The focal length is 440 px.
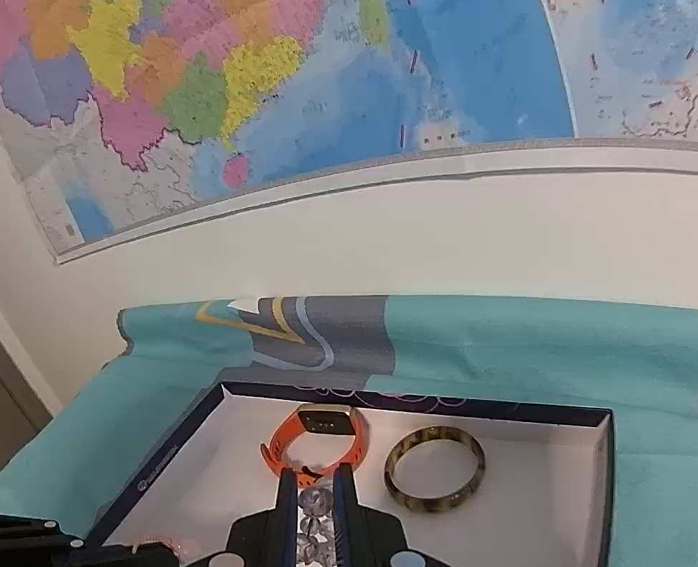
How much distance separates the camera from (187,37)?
320 mm

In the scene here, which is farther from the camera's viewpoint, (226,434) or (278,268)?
(278,268)

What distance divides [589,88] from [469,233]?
13.7cm

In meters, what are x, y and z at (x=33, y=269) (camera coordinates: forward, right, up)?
(0.750, -0.655, 0.063)

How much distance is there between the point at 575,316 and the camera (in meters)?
0.276

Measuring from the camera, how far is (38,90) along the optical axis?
44.4 centimetres

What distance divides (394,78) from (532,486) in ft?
0.873

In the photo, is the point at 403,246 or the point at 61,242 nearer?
the point at 403,246

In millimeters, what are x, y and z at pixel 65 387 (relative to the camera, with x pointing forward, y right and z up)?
(1068, -834, -272)

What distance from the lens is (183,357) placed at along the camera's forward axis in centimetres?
49.5

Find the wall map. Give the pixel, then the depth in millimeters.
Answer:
(281, 43), 293 millimeters

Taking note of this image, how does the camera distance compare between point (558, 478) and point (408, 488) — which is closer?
point (558, 478)

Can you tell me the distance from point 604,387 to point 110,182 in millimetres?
548

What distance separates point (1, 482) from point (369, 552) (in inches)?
20.23

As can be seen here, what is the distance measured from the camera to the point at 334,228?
36.3 centimetres

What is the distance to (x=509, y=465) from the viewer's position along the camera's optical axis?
0.744ft

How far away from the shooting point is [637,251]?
0.809ft

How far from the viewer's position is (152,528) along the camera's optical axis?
0.245 meters
